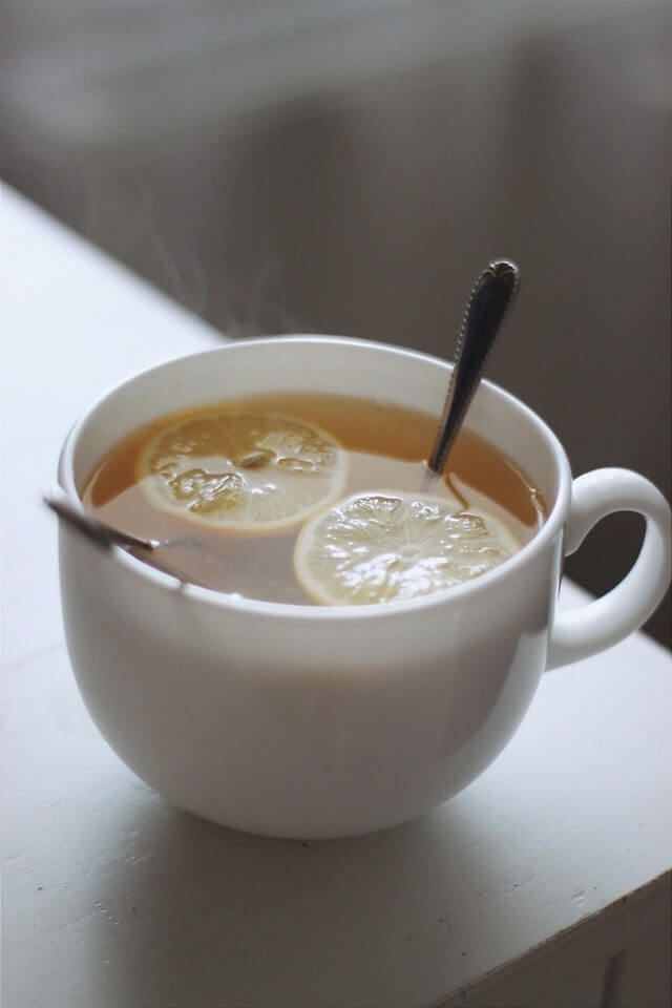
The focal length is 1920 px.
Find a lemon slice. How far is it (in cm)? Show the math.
Pixel: (395, 547)
Endpoints: (294, 560), (512, 537)
Apparent size = sqrt((512 - 294)**2 + (560 - 537)**2) = 219 px
Physical size ~ 5.0 cm
Distance from the camera = focal length * physical size / apparent size = 1920 * 5.0 / 219 = 43.8 cm
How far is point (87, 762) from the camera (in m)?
0.462
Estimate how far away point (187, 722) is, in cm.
39.9
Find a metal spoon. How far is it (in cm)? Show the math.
Pixel: (473, 354)
Endpoints: (426, 488), (504, 259)
Apparent size = sqrt((504 - 426)**2 + (488 - 259)**2) = 242 px
Physical size ~ 5.8 cm
Distance from the camera = focal length * physical size / apparent size = 1920 * 5.8 / 242 = 46.0 cm
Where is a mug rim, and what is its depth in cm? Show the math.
Pixel: (331, 610)
Endpoints: (62, 484), (566, 509)
Apparent size = sqrt((566 - 62)**2 + (509 - 484)**2) = 505 px
Physical size ~ 10.3 cm
Distance from the camera = focal length * physical size / apparent size = 1920 * 10.3 / 505 = 39.2 cm
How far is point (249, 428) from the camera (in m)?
0.474
